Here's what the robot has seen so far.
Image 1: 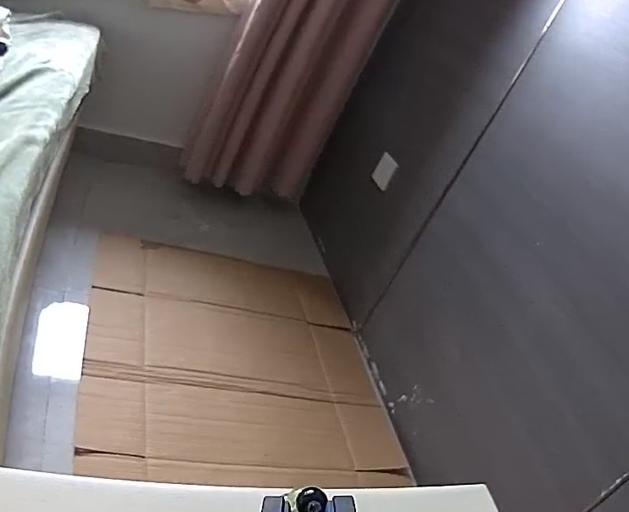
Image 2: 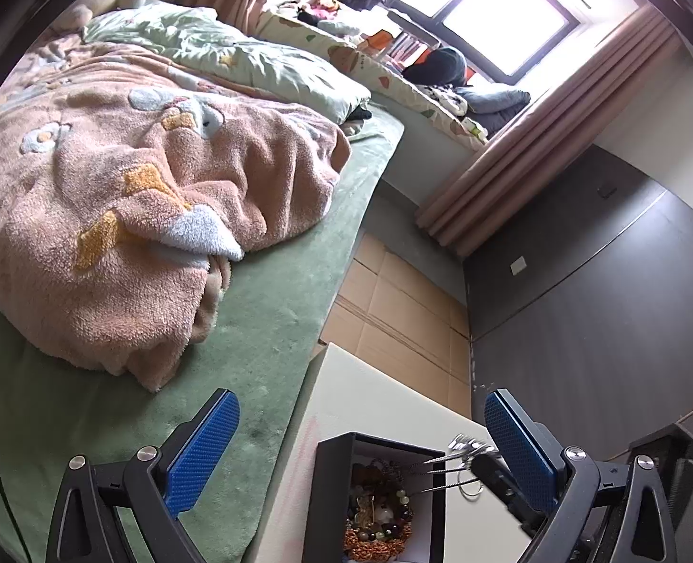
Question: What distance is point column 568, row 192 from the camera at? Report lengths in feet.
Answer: approximately 3.7 ft

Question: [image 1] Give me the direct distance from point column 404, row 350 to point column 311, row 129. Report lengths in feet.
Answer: approximately 2.6 ft

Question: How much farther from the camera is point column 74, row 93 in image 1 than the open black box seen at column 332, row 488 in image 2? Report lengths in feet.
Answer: 2.4 ft

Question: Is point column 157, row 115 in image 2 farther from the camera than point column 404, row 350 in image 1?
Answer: nope

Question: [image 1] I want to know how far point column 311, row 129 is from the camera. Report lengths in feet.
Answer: approximately 5.4 ft

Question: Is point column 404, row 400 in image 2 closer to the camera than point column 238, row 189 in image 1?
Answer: yep

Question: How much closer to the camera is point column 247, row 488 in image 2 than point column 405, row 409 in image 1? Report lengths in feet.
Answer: 3.0 ft

